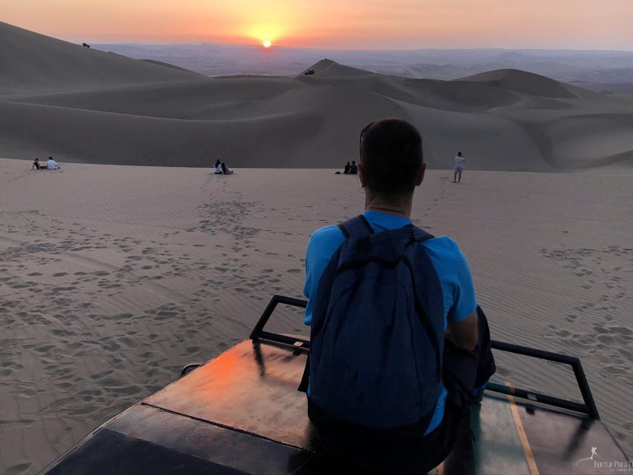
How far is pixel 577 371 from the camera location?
2.86 meters

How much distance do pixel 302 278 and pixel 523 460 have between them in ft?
16.8

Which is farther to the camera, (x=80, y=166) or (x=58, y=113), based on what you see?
(x=58, y=113)

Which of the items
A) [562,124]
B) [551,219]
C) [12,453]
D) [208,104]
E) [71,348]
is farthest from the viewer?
[208,104]

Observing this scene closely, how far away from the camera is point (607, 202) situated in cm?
1330

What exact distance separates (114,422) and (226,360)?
981 mm

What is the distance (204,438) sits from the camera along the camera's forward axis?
7.57 ft

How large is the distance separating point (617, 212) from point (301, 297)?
372 inches

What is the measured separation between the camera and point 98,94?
4050cm

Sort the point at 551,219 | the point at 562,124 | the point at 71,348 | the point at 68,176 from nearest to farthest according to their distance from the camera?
the point at 71,348 → the point at 551,219 → the point at 68,176 → the point at 562,124

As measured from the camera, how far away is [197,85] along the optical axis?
4707 cm

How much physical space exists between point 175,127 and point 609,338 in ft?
94.6

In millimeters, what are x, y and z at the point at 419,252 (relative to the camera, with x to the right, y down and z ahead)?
(393, 59, 1844)

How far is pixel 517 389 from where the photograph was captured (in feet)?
9.58

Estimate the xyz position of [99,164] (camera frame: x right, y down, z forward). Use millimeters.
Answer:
(-11346, -3847, 25428)

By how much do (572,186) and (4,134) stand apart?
27956 mm

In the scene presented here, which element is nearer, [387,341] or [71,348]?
[387,341]

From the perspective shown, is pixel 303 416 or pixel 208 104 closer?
pixel 303 416

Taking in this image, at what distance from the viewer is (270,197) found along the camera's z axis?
14028 mm

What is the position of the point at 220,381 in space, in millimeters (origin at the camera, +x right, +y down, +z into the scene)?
(-583, 877, 2956)

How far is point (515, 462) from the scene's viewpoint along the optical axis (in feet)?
7.54

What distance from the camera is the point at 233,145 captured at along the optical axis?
1142 inches

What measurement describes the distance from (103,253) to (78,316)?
9.00 ft
